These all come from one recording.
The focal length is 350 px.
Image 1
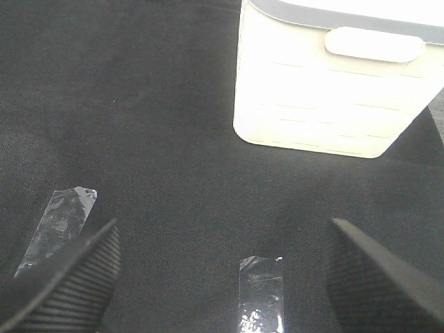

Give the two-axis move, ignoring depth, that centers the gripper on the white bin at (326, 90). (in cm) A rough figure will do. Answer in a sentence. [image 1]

The alignment correction needed for the white bin at (326, 90) in the gripper's frame is 12 cm right and 0 cm up.

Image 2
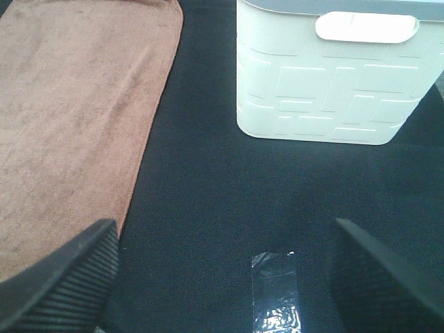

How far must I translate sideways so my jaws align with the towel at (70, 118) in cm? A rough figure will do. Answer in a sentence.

The left-right offset of the towel at (70, 118) with respect to the end effector is 20 cm left.

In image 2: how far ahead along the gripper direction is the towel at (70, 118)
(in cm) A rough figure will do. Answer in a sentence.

Depth-wise, along the approach, the towel at (70, 118) lies in front of the fingers by 37 cm.

